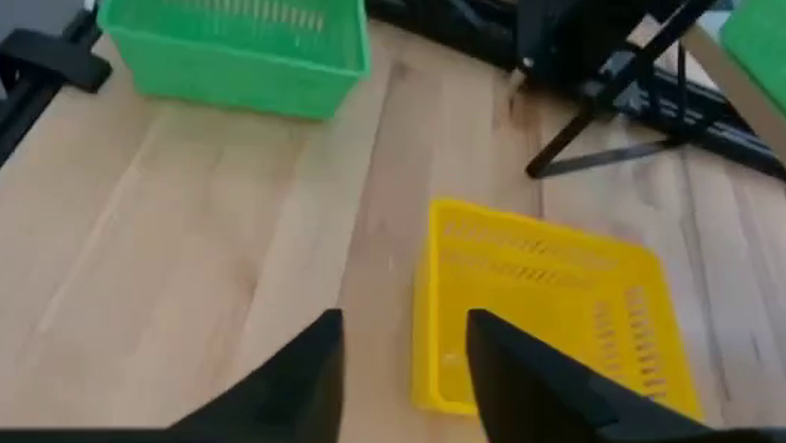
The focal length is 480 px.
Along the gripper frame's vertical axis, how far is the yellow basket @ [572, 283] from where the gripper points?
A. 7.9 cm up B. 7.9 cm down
B
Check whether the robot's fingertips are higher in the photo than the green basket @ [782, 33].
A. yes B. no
B
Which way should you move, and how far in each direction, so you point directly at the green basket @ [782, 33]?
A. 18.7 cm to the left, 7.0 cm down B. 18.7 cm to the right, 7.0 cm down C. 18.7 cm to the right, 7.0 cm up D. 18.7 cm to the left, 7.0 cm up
C
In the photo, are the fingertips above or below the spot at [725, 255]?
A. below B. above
A
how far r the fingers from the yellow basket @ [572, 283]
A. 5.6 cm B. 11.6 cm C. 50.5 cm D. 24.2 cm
D
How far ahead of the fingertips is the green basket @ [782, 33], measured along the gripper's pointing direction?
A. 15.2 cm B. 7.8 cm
A
